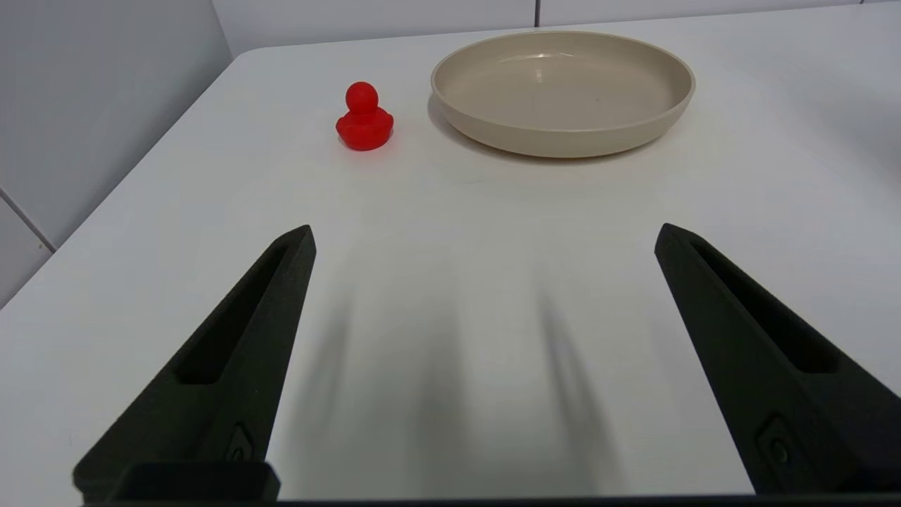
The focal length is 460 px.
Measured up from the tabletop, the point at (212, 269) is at 0mm.
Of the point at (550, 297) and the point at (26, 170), the point at (26, 170) is higher.
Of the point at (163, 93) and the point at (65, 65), the point at (65, 65) is higher.
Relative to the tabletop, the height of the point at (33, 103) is 73mm.
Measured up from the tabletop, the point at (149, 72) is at 43mm.
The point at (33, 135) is 60mm above the tabletop.
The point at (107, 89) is 54mm above the tabletop.
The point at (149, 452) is 118mm above the tabletop.
